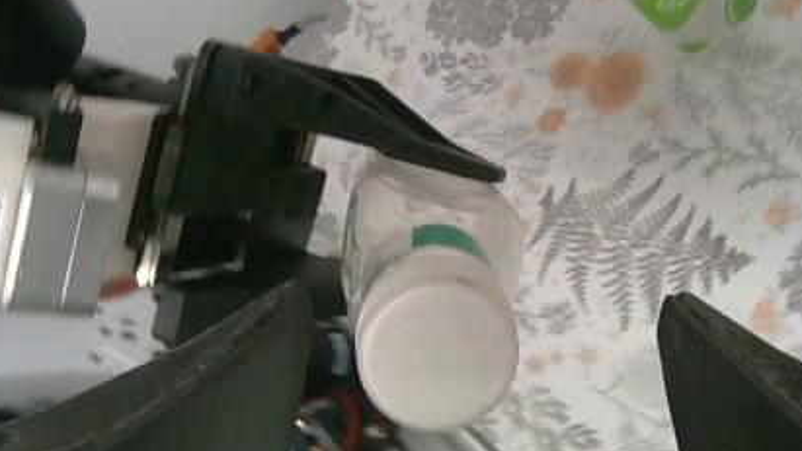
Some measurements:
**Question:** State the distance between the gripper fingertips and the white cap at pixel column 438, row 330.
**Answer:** Something like 36 mm.

